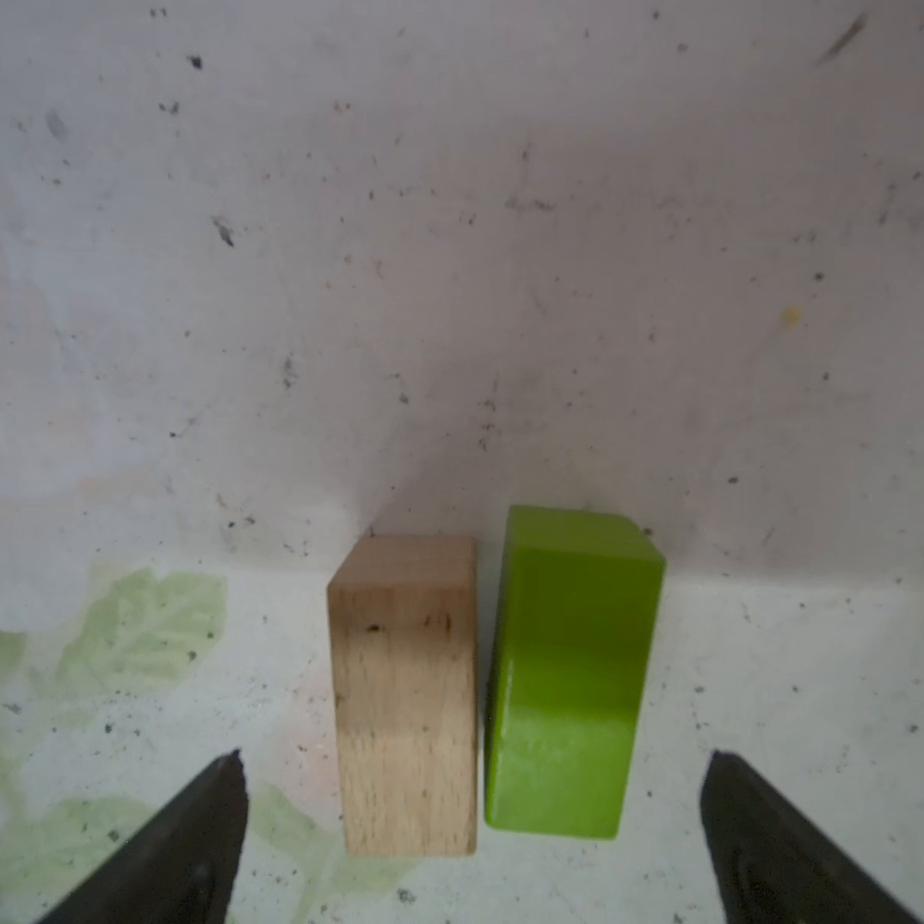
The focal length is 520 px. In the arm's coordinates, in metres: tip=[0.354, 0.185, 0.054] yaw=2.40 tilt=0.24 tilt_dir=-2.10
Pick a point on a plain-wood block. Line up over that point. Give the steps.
Plain-wood block: at (400, 594)
Where the gripper would land: (473, 734)
Offset right in the image ~ -0.015 m
Offset up in the image ~ 0.028 m
Image right, in the arm's axes = (cos(yaw), sin(yaw)) = (cos(2.40), sin(2.40)) = (-0.737, 0.675)
Image up, in the arm's axes = (-sin(yaw), cos(yaw)) = (-0.675, -0.737)
Move = offset right * image right + offset up * image up = -0.015 * (-0.737, 0.675) + 0.028 * (-0.675, -0.737) = (-0.008, -0.031) m
New position = tip + move = (0.354, 0.185) + (-0.008, -0.031) = (0.346, 0.154) m
Length of the move = sqrt((-0.008)**2 + (-0.031)**2) = 0.032 m
Lined up before the move (within 0.02 m)? 0.032 >= 0.02, so no
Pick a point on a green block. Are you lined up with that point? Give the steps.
Green block: at (584, 569)
Where the gripper would land: (473, 734)
Offset right in the image ~ 0.021 m
Offset up in the image ~ 0.034 m
Image right, in the arm's axes = (cos(yaw), sin(yaw)) = (cos(2.40), sin(2.40)) = (-0.737, 0.675)
Image up, in the arm's axes = (-sin(yaw), cos(yaw)) = (-0.675, -0.737)
Move = offset right * image right + offset up * image up = 0.021 * (-0.737, 0.675) + 0.034 * (-0.675, -0.737) = (-0.038, -0.011) m
New position = tip + move = (0.354, 0.185) + (-0.038, -0.011) = (0.316, 0.174) m
Length of the move = sqrt((-0.038)**2 + (-0.011)**2) = 0.040 m
Lined up (within 0.02 m)? 0.040 >= 0.02, so no
